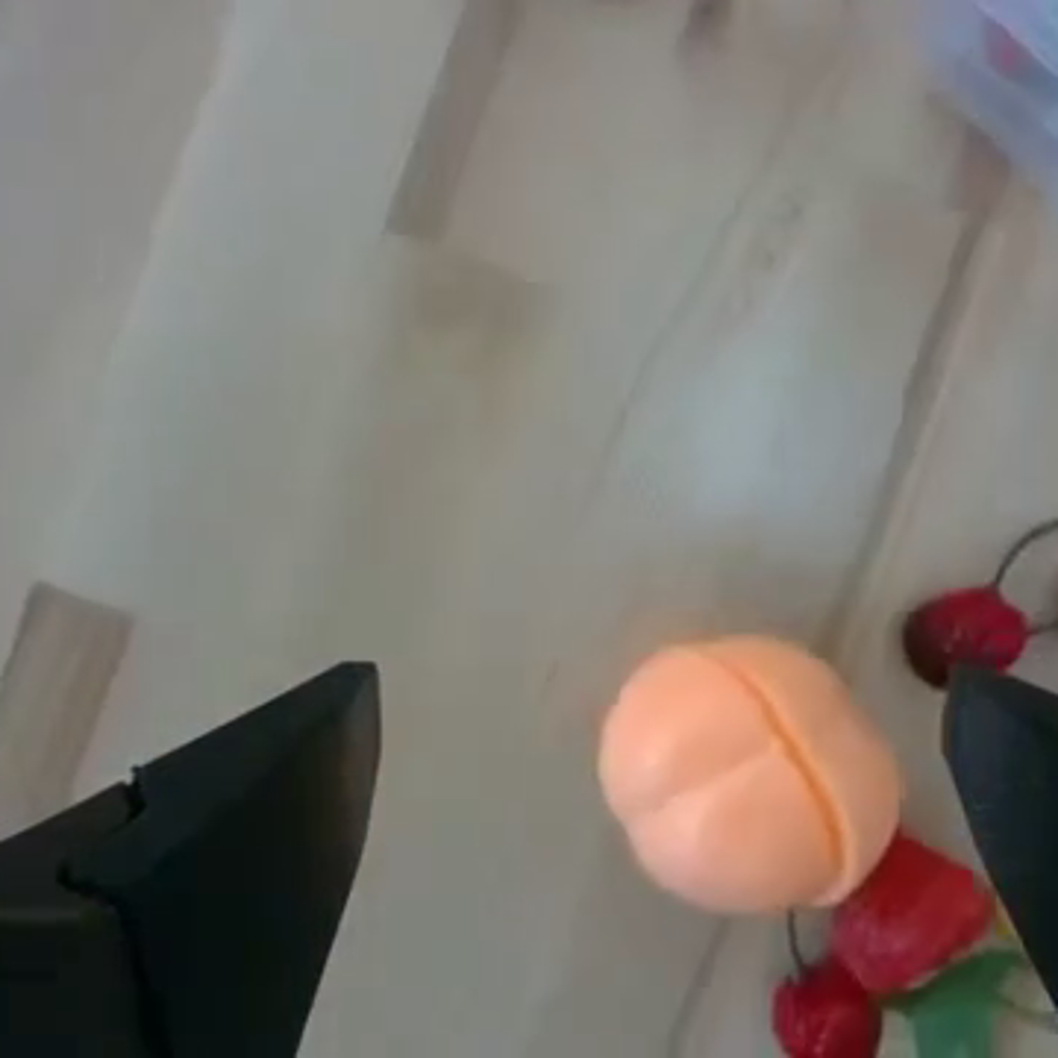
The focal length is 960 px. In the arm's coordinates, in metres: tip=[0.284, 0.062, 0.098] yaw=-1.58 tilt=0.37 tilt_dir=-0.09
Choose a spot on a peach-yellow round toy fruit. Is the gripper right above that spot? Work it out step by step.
Peach-yellow round toy fruit: at (750, 771)
Where the gripper would land: (616, 637)
Offset right in the image ≈ 0.021 m
Offset up in the image ≈ -0.020 m
Image right, in the arm's axes = (cos(yaw), sin(yaw)) = (cos(-1.58), sin(-1.58)) = (-0.009, -1.000)
Image up, in the arm's axes = (-sin(yaw), cos(yaw)) = (1.000, -0.009)
Move = offset right × image right + offset up × image up = 0.021 × (-0.009, -1.000) + (-0.020) × (1.000, -0.009) = (-0.020, -0.021) m
New position = tip + move = (0.284, 0.062) + (-0.020, -0.021) = (0.264, 0.041) m
Length of the move = √((-0.020)² + (-0.021)²) = 0.029 m
Lined up (within 0.02 m)? 0.029 ≥ 0.02, so no
